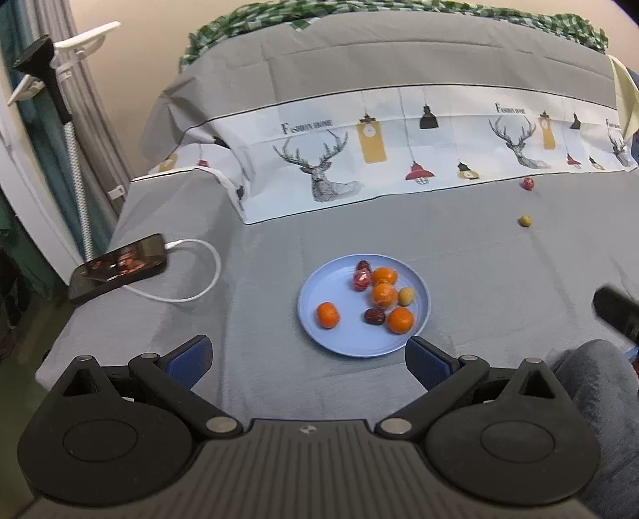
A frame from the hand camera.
When the spot at pixel x=211, y=23 and the spot at pixel x=386, y=350 are compared by camera distance, the farther is the spot at pixel x=211, y=23.
From the lens, the deer-printed sheet at pixel x=328, y=168 is about 71cm away.
Measured in 3D, the distance from the deer-printed sheet at pixel x=328, y=168 to the small yellow-green ball at pixel x=525, y=220 is 48cm.
From the viewpoint of this photo, the grey cloth-covered desk at pixel x=499, y=280 is 43cm away.
From the viewpoint of this photo, the small yellow-green ball at pixel x=525, y=220 is 50cm away.
Between the spot at pixel x=363, y=277 and the red wrapped fruit at pixel x=528, y=183, the greater distance from the camera belongs to the red wrapped fruit at pixel x=528, y=183.
From where the picture was taken, the spot at pixel x=110, y=321 is about 29cm away.
